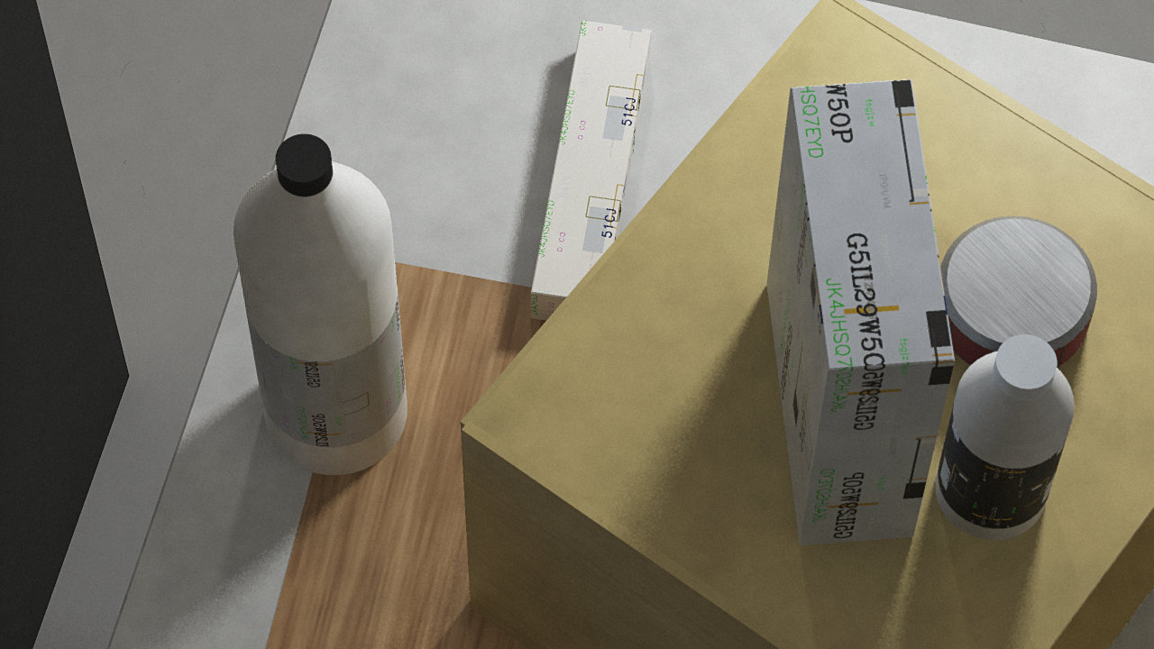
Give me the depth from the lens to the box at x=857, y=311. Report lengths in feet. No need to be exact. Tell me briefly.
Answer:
Roughly 5ft from the viewpoint.
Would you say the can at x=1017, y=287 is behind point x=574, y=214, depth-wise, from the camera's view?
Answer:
No.
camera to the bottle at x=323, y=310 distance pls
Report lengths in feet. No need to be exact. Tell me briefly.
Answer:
It's roughly 6ft from the lens.
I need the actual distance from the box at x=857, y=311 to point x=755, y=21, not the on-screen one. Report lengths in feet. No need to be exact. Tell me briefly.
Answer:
Just about 2ft.
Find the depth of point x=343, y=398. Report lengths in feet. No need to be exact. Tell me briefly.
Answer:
Estimated at 7ft.
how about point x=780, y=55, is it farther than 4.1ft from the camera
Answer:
Yes.
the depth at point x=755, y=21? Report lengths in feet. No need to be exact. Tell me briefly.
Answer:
I'd say 7ft.
